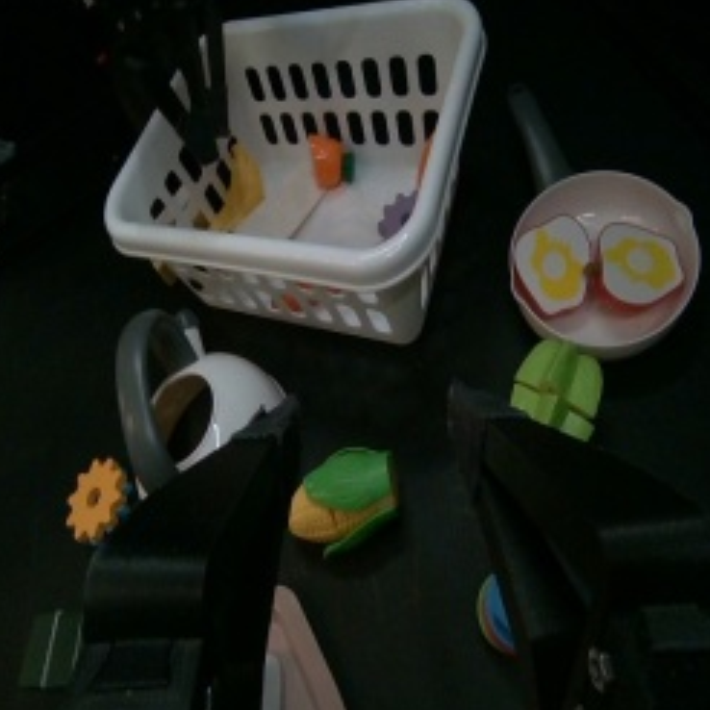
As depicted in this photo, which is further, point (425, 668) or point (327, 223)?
point (327, 223)

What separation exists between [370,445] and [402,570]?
0.069 m

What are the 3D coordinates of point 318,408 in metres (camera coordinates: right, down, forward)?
(-0.028, 0.031, 0.350)

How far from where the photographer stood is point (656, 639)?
69 mm

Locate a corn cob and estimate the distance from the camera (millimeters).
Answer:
[344,489], 281 millimeters

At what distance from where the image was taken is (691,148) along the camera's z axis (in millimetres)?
344

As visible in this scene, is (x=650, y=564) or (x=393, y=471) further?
(x=393, y=471)

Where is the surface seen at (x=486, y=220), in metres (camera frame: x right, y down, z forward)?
(0.109, -0.083, 0.375)

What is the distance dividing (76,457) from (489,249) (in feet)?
1.266

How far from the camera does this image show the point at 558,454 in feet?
0.316

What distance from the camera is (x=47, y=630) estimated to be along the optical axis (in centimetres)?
29.6

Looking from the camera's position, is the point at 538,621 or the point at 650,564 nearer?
the point at 650,564

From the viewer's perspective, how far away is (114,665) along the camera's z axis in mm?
68

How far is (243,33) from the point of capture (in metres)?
0.385

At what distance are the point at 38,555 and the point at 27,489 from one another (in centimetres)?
6.2

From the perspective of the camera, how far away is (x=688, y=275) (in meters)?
0.277

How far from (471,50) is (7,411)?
51.0cm

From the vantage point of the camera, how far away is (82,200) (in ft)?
1.890
